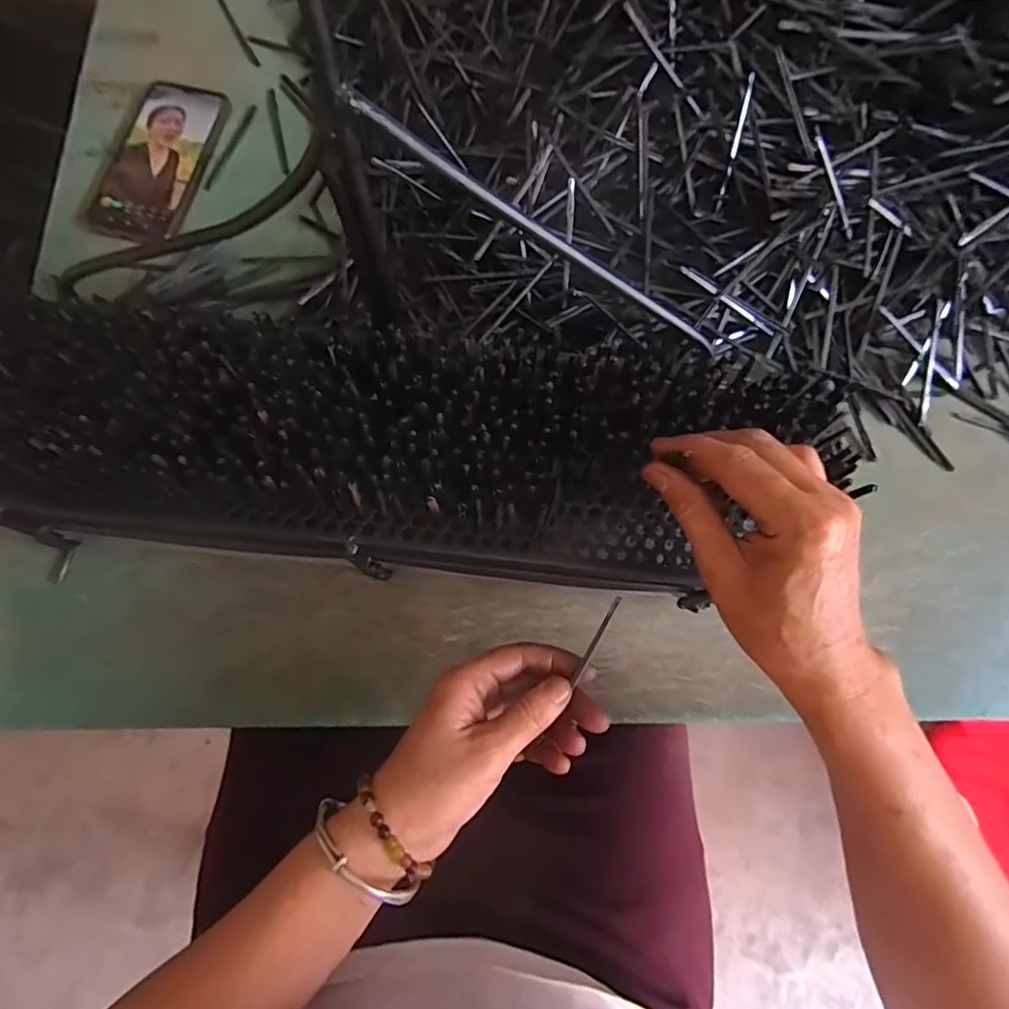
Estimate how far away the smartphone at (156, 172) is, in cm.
48.6
